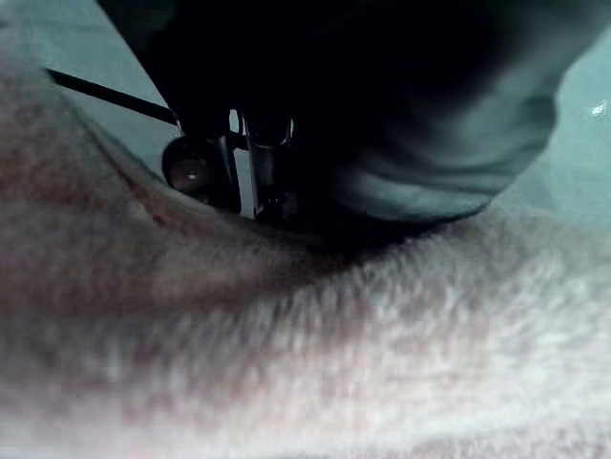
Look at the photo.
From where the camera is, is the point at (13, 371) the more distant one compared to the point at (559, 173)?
No
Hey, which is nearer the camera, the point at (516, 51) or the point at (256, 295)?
point at (516, 51)
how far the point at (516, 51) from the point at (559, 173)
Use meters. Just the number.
0.143
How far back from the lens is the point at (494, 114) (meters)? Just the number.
0.060
